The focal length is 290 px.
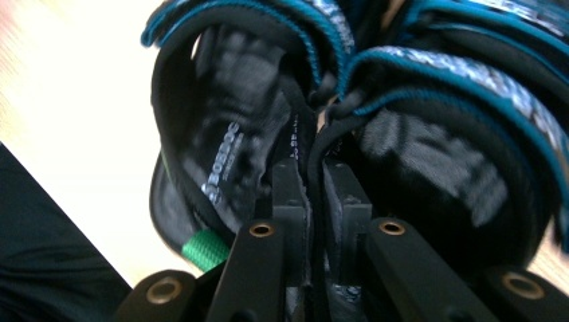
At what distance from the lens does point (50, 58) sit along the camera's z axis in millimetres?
184

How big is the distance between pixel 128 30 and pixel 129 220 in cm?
11.5

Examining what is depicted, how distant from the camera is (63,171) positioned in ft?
0.589

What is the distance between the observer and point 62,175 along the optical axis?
179 mm

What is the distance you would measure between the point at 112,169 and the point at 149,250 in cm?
5.3

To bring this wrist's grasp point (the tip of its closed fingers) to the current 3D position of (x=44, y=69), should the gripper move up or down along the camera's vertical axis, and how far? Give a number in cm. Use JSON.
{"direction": "up", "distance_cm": 6.5}

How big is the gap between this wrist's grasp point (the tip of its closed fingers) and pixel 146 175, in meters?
0.107

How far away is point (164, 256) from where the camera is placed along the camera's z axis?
0.551 feet

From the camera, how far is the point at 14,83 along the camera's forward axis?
0.187m

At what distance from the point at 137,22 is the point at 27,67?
80mm

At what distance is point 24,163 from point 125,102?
0.078 meters

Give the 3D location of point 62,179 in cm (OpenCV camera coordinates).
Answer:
(-13.7, 1.1, 17.9)

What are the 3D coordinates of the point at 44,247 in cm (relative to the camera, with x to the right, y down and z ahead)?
(-19.6, 7.1, 23.7)

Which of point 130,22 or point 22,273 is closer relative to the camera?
point 130,22

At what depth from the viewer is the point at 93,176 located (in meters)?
0.176

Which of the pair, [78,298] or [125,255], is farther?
[78,298]

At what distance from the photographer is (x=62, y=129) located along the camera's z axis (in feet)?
0.592

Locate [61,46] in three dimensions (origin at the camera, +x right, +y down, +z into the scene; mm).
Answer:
(-141, -72, 183)

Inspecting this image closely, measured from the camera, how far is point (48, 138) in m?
0.182

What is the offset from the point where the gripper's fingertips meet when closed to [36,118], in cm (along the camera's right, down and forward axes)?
(-16.5, -3.3, 7.1)

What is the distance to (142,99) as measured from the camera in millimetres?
174

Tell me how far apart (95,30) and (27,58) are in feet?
0.166

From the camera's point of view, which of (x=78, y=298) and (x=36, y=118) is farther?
(x=78, y=298)

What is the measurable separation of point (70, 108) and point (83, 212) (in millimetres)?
66
